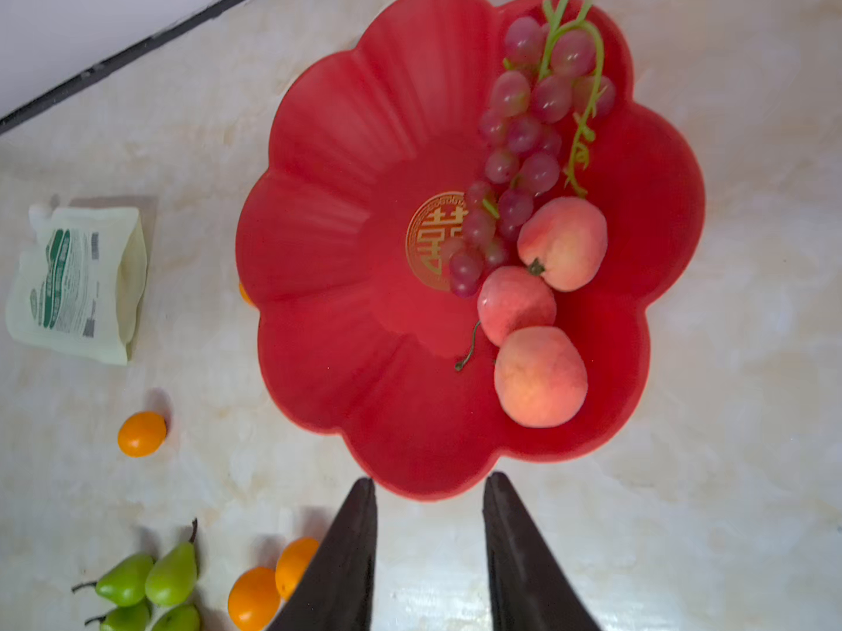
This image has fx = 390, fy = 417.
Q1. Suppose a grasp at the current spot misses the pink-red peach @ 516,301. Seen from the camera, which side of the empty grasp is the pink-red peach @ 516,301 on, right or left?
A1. right

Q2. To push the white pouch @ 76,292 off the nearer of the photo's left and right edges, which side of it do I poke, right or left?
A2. right

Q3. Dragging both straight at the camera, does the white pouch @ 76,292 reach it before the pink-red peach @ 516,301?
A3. no

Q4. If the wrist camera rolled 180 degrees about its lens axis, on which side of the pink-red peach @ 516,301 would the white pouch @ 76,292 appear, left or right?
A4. right

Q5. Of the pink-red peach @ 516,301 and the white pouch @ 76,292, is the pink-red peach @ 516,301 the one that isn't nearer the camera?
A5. no

